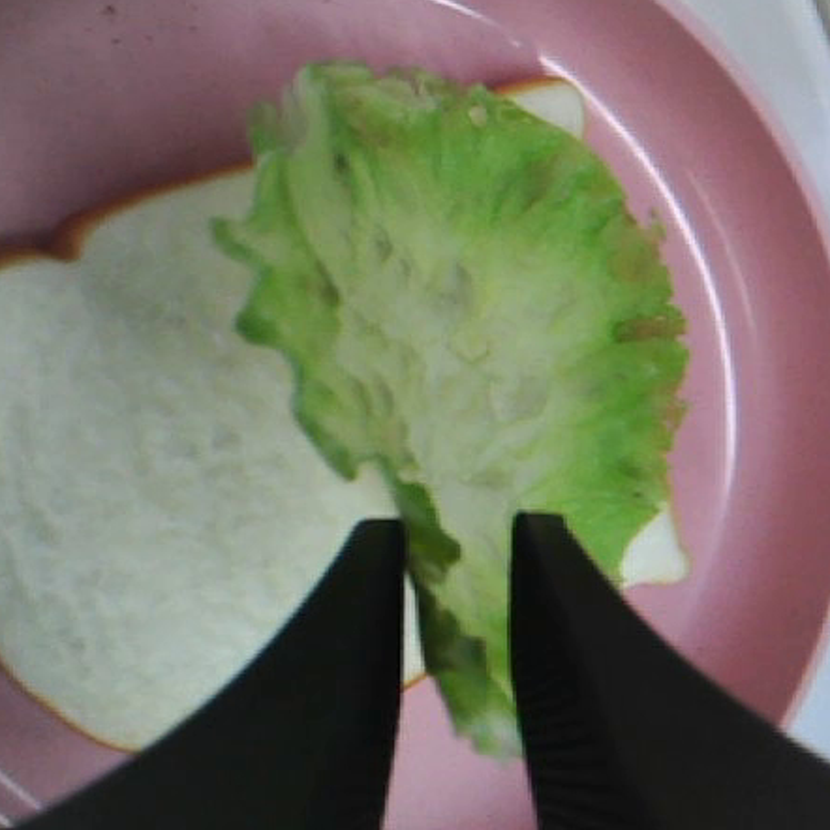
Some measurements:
(1) Along the hand's own axes, what displacement gets it to the glossy pink plastic plate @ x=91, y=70 (mm)?
Solution: left by 62; up by 58; forward by 68
